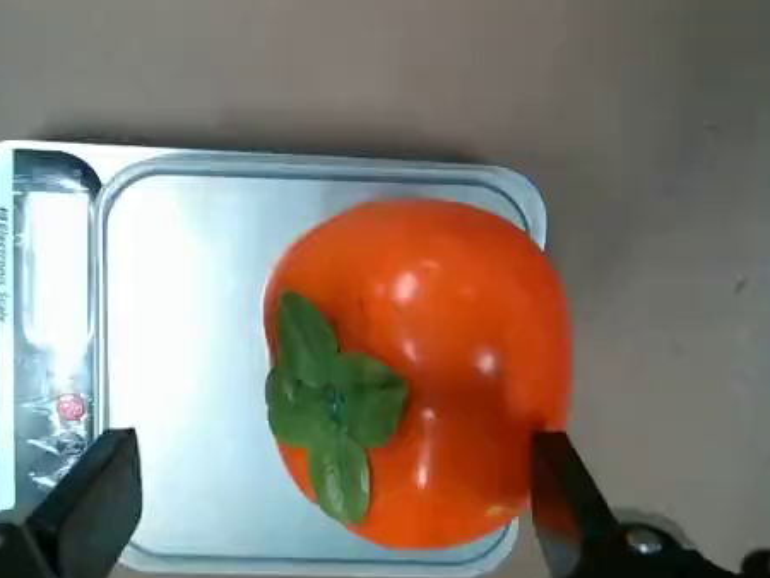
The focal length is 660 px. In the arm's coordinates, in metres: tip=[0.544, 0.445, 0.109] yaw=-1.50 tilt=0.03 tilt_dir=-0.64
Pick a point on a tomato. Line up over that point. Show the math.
Tomato: at (418, 365)
Going straight down, the gripper lands at: (340, 436)
Error right in the picture ≈ 0.018 m
Error up in the picture ≈ 0.022 m
Picture right, in the arm's axes = (cos(yaw), sin(yaw)) = (cos(-1.50), sin(-1.50)) = (0.071, -0.997)
Picture up, in the arm's axes = (-sin(yaw), cos(yaw)) = (0.997, 0.071)
Move = error right × picture right + error up × picture up = 0.018 × (0.071, -0.997) + 0.022 × (0.997, 0.071) = (0.023, -0.016) m
New position = tip + move = (0.544, 0.445) + (0.023, -0.016) = (0.567, 0.429) m
Length of the move = √(0.023² + (-0.016)²) = 0.028 m
Lined up before the move (within 0.02 m)? 0.028 ≥ 0.02, so no
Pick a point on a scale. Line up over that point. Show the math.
Scale: at (171, 358)
Going straight down, the gripper lands at: (340, 436)
Error right in the picture ≈ -0.059 m
Error up in the picture ≈ -0.004 m
Picture right, in the arm's axes = (cos(yaw), sin(yaw)) = (cos(-1.50), sin(-1.50)) = (0.071, -0.997)
Picture up, in the arm's axes = (-sin(yaw), cos(yaw)) = (0.997, 0.071)
Move = error right × picture right + error up × picture up = -0.059 × (0.071, -0.997) + (-0.004) × (0.997, 0.071) = (-0.008, 0.059) m
New position = tip + move = (0.544, 0.445) + (-0.008, 0.059) = (0.536, 0.504) m
Length of the move = √((-0.008)² + 0.059²) = 0.060 m
Lined up before the move (within 0.02 m)? 0.060 ≥ 0.02, so no
